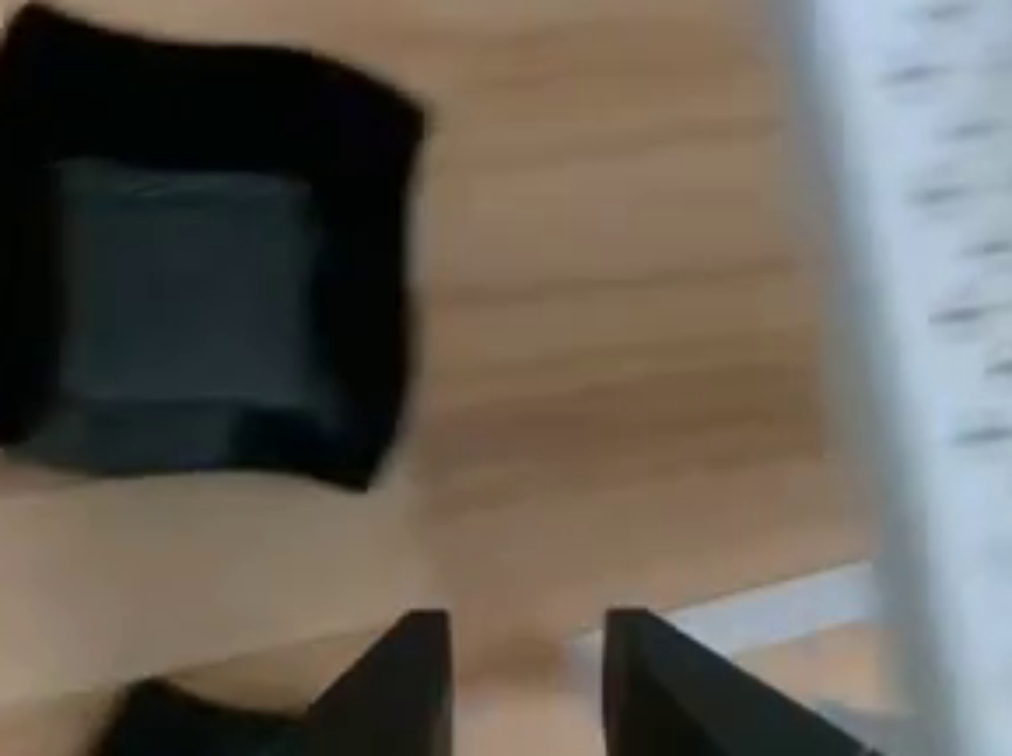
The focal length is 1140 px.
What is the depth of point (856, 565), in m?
0.30
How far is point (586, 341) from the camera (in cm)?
28.3
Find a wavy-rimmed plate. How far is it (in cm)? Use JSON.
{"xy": [190, 250], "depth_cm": 25.3}
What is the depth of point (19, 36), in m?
0.24
